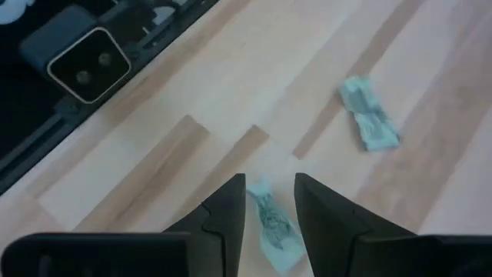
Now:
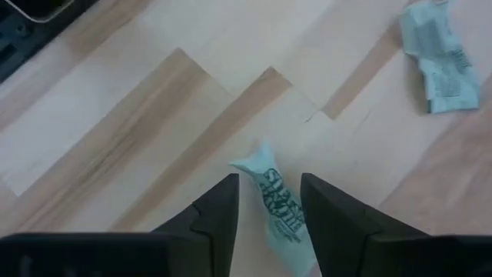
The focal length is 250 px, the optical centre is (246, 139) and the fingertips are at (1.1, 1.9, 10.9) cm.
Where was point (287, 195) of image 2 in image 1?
[277, 214]
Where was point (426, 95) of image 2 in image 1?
[362, 139]
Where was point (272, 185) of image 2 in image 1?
[267, 205]
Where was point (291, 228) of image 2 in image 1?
[278, 238]
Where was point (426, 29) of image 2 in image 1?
[356, 95]
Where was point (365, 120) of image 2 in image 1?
[323, 158]
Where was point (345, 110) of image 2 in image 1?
[309, 152]
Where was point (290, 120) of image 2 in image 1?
[270, 161]
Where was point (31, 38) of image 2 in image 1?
[78, 113]
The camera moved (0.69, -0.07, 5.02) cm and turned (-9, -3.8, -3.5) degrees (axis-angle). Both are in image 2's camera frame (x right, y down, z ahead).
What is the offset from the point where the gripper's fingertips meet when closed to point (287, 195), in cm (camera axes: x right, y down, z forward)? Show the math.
In image 1: (277, 214)
Lens distortion: small
Without the rotation = (277, 214) rotated by (9, 3.8, 3.5) degrees = (289, 176)
Shift in y = 176 − 195 = -19 px
Pixels from centre = 176 − 139 = 37 px
Depth = (focal length × move down − pixels from centre × move ahead) / shift = (250 × (-0.07) − 37 × 5.02) / (-19) = (-17.5 − 185.74) / (-19) = -203.24 / (-19) = 10.7 cm
Right of the camera = (x − centre x) × depth / focal length = (287 − 246) × 10.7 / 250 = 1.8 cm
Down from the camera = (y − centre y) × depth / focal length = (195 − 139) × 10.7 / 250 = 2.4 cm
Offset = (right, down, depth) − fingertips = (1.8, 2.4, 10.7) − (1.1, 1.9, 10.9) = (0.7, 0.5, -0.2) cm
If I closed now, would that point be between the fingertips? yes
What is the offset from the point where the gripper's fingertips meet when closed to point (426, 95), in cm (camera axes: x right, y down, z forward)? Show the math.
In image 1: (362, 139)
Lens distortion: small
Without the rotation = (362, 139) rotated by (9, 3.8, 3.5) degrees = (385, 107)
Shift in x = 385 − 426 = -41 px
Pixels from centre = 385 − 246 = 139 px
Depth = (focal length × move right − pixels from centre × move ahead) / shift = (250 × 0.69 − 139 × 5.02) / (-41) = (172.5 − 697.78) / (-41) = -525.28 / (-41) = 12.8 cm
Right of the camera = (x − centre x) × depth / focal length = (426 − 246) × 12.8 / 250 = 9.2 cm
Down from the camera = (y − centre y) × depth / focal length = (95 − 139) × 12.8 / 250 = -2.3 cm
Offset = (right, down, depth) − fingertips = (9.2, -2.3, 12.8) − (1.1, 1.9, 10.9) = (8.1, -4.2, 1.9) cm
If I closed now, would that point be between the fingertips? no
